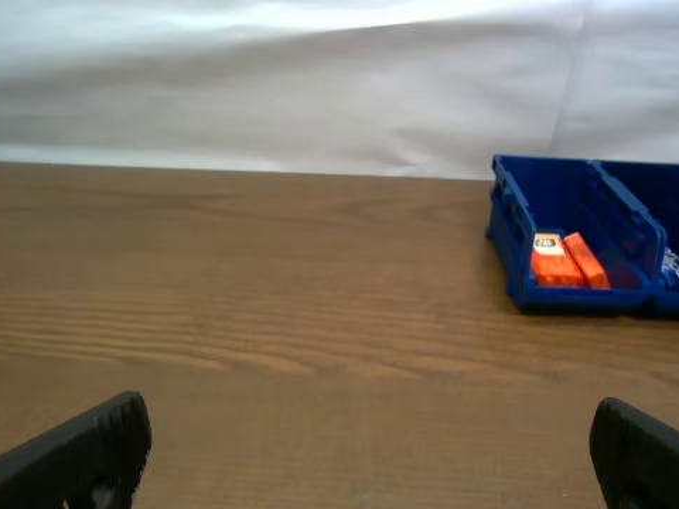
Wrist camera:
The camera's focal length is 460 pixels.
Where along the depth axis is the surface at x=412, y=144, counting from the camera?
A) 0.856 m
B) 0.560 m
B)

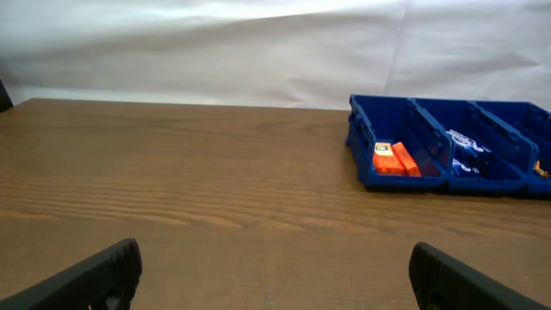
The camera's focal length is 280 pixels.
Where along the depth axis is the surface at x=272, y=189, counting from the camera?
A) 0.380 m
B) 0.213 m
A)

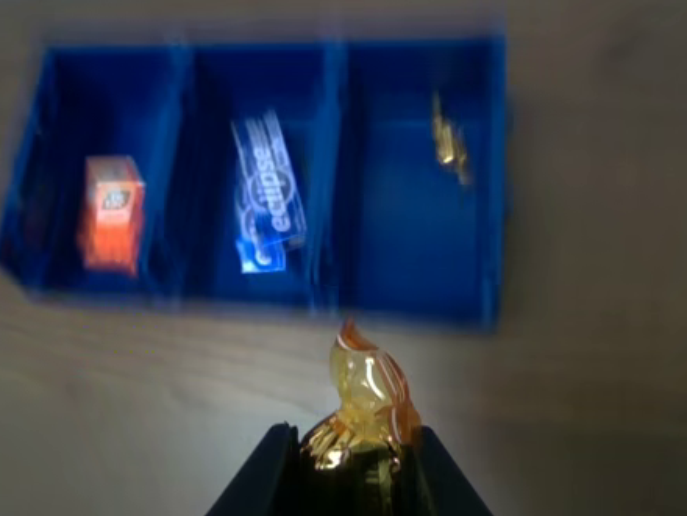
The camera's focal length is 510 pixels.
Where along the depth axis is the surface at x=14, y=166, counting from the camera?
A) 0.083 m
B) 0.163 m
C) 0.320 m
C)

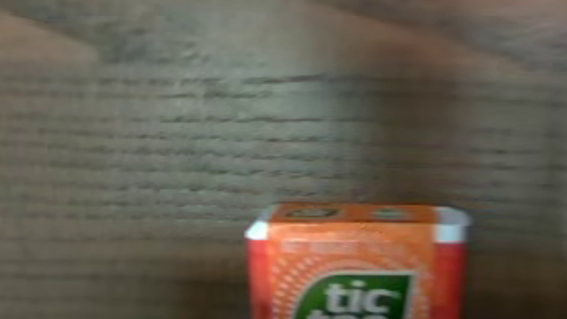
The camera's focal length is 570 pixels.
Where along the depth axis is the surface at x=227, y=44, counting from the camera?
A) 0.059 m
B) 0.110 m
B)

